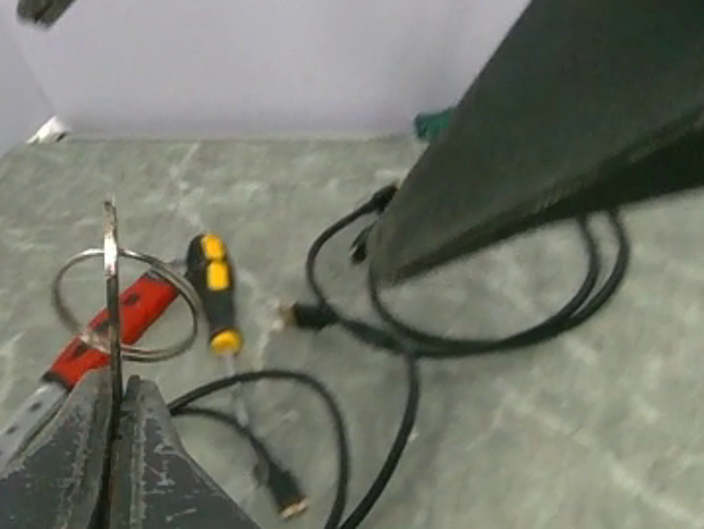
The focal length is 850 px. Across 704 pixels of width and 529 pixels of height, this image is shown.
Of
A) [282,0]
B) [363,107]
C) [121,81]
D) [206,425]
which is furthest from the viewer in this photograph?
[121,81]

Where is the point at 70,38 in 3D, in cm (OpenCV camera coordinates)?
(-26.3, -21.3, 77.1)

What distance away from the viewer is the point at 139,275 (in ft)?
1.966

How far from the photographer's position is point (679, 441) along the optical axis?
41.9 centimetres

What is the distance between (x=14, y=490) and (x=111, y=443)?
19 mm

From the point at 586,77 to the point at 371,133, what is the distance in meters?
0.596

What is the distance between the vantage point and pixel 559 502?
1.328 ft

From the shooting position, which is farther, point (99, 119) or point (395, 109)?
point (99, 119)

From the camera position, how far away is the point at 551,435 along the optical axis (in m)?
0.433

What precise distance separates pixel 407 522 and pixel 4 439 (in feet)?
0.801

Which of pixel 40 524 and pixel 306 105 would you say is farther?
pixel 306 105

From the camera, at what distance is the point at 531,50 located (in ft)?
0.486

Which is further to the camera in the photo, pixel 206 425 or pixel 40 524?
pixel 206 425

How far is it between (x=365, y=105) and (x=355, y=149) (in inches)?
2.65

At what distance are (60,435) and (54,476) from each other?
1.5cm

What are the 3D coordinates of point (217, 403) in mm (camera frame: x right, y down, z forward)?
(-77, 80, 486)

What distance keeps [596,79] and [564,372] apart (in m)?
0.339

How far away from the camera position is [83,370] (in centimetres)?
51.3

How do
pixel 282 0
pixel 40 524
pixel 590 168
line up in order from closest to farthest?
pixel 40 524, pixel 590 168, pixel 282 0

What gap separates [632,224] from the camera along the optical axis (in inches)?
21.09

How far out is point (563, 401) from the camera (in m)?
0.447

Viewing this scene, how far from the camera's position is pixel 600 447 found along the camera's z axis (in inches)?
16.68

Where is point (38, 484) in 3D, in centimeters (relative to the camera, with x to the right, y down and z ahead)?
(-3.4, 2.4, 8.8)
